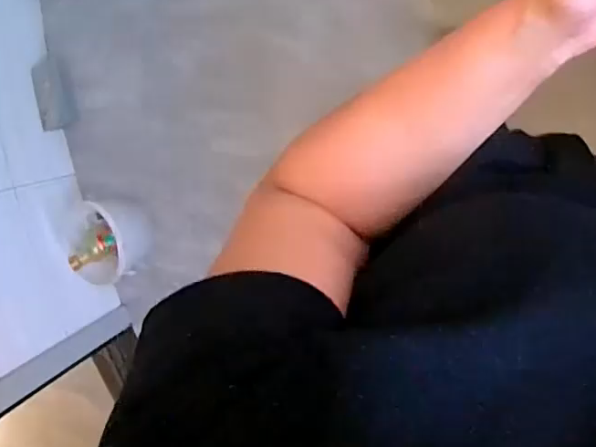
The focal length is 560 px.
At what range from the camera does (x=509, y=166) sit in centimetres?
35.3

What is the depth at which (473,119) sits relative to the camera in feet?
0.887

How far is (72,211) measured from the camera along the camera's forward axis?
1.559 m

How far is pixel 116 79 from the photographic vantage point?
5.243 feet

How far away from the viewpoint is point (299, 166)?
33.7 centimetres
